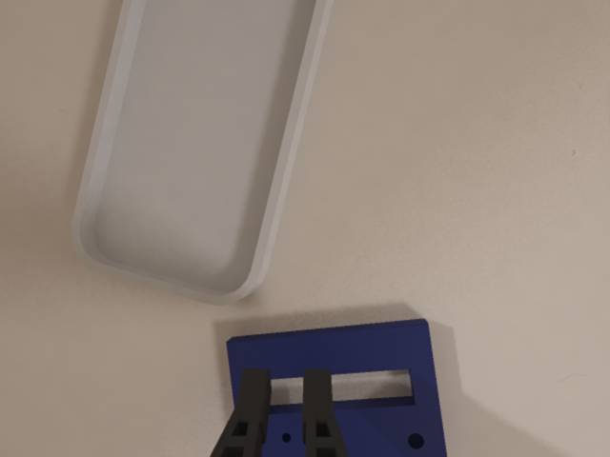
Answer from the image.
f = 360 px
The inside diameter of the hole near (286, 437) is 4 millimeters.
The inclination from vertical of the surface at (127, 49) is 0 deg.
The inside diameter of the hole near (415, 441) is 7 millimeters.
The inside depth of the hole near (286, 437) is 5 millimeters.
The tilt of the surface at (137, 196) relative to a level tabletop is 0 deg.
